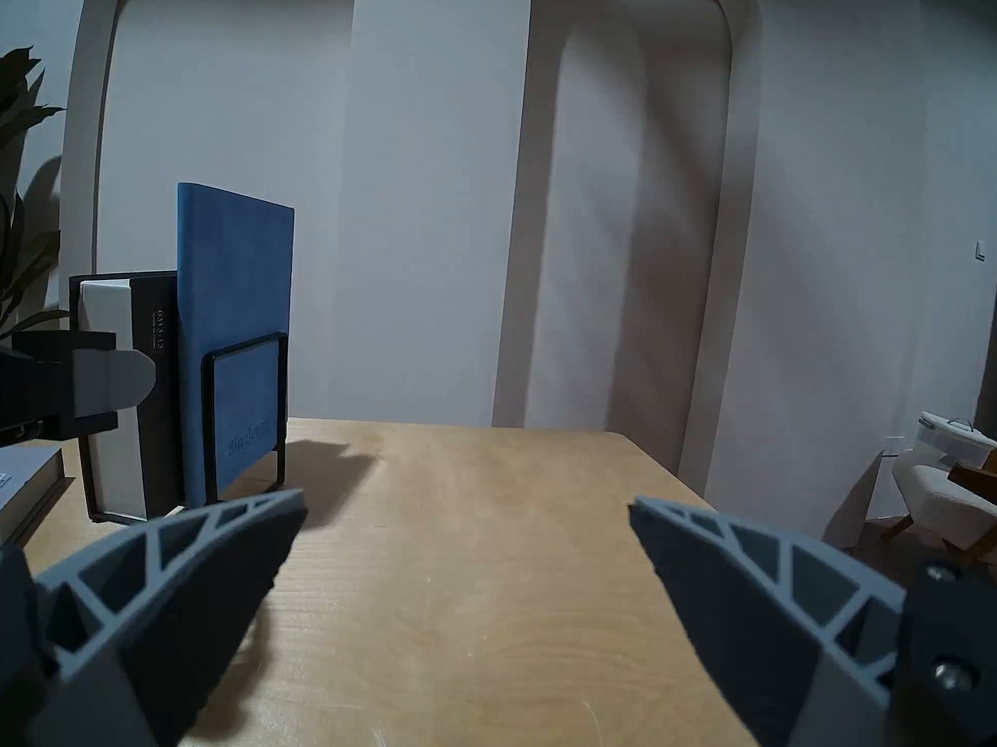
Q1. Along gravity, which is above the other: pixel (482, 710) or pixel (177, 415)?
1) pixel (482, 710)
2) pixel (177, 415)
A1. 2

